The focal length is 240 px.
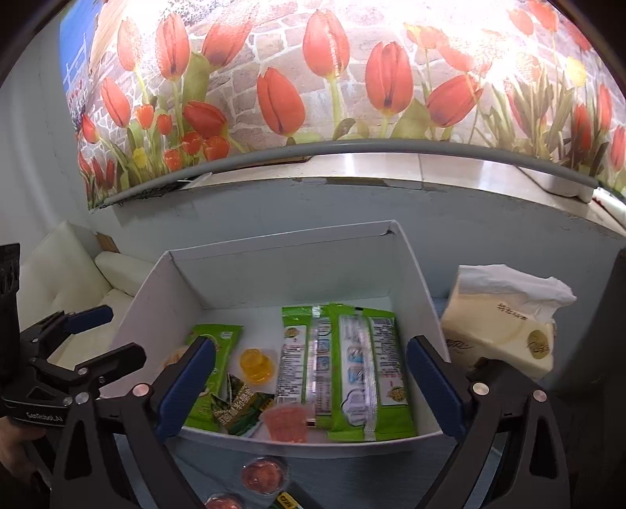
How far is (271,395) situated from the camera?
0.230 meters

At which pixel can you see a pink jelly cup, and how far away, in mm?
(285, 422), 202 mm

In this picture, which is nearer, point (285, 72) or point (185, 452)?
point (185, 452)

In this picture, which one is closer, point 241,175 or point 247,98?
point 247,98

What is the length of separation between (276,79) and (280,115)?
2.11 inches

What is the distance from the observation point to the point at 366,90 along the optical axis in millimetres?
224

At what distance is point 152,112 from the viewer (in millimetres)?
294

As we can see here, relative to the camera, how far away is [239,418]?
20.0 cm

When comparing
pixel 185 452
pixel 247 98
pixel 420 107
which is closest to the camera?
pixel 185 452

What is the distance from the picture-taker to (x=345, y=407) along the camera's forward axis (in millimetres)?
180

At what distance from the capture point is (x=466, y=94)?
184 millimetres

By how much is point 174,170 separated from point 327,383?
43.2 centimetres

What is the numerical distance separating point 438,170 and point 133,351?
417mm

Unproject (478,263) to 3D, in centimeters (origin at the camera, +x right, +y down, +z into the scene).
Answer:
(27.2, -1.1, 31.8)

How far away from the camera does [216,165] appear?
33.9 cm

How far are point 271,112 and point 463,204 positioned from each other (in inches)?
11.54

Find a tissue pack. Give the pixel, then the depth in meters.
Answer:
(504,320), 0.162 meters

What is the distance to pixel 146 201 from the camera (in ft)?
1.743

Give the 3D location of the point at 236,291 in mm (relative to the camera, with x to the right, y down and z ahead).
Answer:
(-97, 28, 315)
